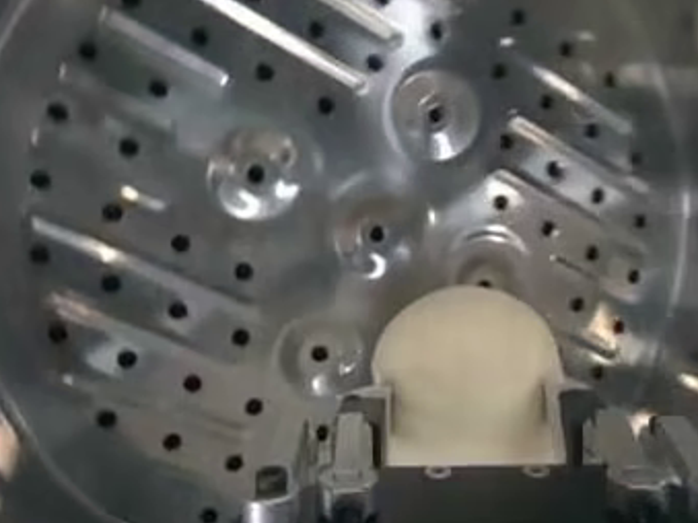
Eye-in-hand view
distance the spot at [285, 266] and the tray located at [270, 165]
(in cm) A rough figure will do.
About 4 cm.

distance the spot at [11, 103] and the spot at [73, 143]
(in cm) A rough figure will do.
About 2 cm.

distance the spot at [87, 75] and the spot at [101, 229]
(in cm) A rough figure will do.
About 5 cm.

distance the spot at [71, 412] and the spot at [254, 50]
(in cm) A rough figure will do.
About 15 cm.

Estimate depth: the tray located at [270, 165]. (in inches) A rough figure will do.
About 10 in.

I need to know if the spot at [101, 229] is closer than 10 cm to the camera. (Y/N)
N.

